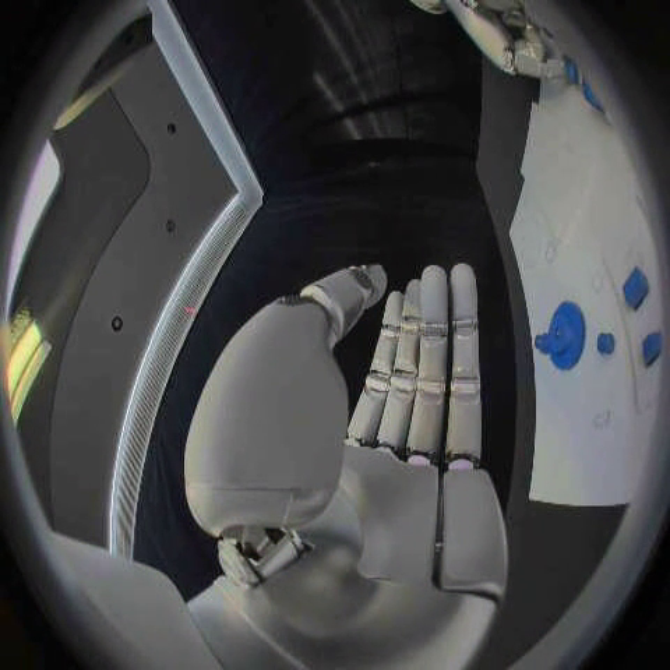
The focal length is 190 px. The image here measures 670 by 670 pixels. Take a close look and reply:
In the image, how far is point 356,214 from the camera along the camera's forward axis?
1020 mm

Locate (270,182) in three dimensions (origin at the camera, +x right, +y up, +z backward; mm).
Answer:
(-653, 1191, -1531)

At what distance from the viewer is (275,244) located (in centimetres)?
117.0

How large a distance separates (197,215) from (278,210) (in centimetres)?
68.1

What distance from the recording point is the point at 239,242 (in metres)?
1.39

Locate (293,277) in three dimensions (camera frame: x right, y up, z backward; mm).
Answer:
(-235, 253, -981)

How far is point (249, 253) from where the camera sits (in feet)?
4.12

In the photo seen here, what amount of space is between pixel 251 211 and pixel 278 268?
88.5 cm

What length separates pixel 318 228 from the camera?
1.08 meters

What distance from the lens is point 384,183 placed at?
106.0cm

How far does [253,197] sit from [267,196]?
0.458 feet

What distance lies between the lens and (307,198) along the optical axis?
1.27 metres

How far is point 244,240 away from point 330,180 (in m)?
0.78

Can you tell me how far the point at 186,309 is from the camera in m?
1.14

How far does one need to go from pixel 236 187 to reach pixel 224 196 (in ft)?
0.48

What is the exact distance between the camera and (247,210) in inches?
58.47

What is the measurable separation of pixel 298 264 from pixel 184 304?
0.94 metres

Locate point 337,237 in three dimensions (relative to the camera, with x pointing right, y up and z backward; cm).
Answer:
(-0.3, 43.4, -99.3)

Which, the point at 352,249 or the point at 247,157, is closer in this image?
the point at 352,249

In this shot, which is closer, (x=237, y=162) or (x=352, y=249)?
(x=352, y=249)
